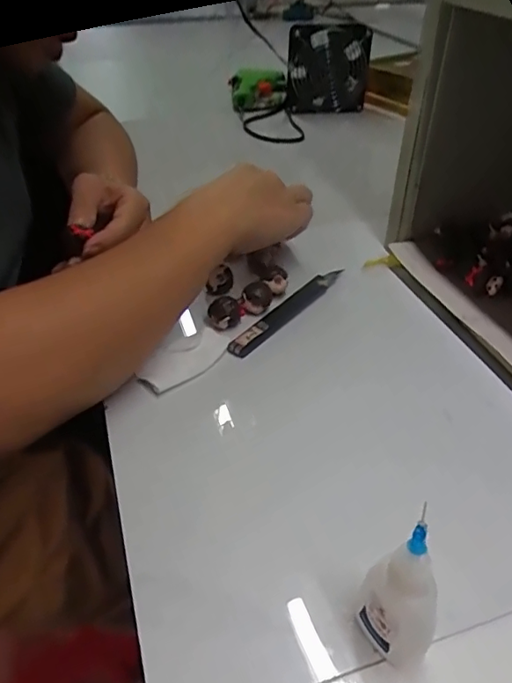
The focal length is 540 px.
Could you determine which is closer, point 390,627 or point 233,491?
point 390,627

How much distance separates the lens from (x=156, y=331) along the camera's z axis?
13.16 inches

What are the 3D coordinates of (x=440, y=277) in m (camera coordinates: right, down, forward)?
(0.156, -0.054, 0.462)

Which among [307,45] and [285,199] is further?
[307,45]

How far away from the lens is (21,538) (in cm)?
44.4

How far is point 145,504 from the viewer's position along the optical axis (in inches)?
16.36

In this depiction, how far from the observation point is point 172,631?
453 mm

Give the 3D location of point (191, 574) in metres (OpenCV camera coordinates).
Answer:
(-0.054, 0.193, 0.452)

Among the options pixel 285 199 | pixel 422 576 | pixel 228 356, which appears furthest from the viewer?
pixel 285 199

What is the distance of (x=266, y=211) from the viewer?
41.1cm

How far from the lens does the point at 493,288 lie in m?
0.434

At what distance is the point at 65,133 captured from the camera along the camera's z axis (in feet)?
1.846

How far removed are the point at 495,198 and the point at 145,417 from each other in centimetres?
37.8

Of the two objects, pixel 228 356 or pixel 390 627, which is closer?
pixel 390 627

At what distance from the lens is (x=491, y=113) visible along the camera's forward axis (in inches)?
18.19

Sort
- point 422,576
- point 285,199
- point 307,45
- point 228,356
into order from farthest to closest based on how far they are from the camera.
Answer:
point 307,45
point 285,199
point 228,356
point 422,576

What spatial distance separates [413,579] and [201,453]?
224 mm

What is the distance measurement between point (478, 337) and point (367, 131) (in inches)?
23.51

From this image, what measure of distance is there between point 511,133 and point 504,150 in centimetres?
1.5

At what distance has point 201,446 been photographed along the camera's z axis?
0.412 m

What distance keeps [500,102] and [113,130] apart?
1.208 ft

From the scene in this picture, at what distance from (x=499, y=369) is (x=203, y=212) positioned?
0.236 metres

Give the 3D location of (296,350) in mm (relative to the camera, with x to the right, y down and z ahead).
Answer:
(33, 7, 438)
